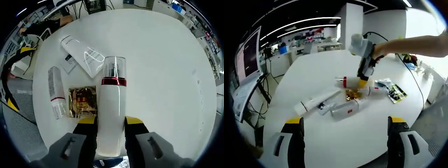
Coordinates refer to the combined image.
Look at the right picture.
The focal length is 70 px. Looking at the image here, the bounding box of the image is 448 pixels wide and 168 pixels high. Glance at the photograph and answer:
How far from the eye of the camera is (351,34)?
2.181 meters

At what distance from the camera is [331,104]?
242mm

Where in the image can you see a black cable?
(371,32)

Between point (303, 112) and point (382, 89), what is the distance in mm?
289

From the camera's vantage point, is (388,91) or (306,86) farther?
(306,86)

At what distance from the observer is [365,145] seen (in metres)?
0.133

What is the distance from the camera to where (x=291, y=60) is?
218.0cm

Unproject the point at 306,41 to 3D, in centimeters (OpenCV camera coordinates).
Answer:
(-245.2, -295.0, 384.8)

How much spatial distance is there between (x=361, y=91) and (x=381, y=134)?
6.65 inches

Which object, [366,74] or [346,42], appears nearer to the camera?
[366,74]

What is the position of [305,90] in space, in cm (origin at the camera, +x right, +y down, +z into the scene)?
(-16.6, 2.1, 29.5)

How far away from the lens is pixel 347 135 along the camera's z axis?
159 mm

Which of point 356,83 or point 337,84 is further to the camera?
point 337,84

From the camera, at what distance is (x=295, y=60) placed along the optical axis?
7.484ft

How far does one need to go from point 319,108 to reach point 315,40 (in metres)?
5.126

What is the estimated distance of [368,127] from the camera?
17.5 cm

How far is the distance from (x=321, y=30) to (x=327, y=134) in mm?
5658

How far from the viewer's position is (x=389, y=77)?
39.4 centimetres
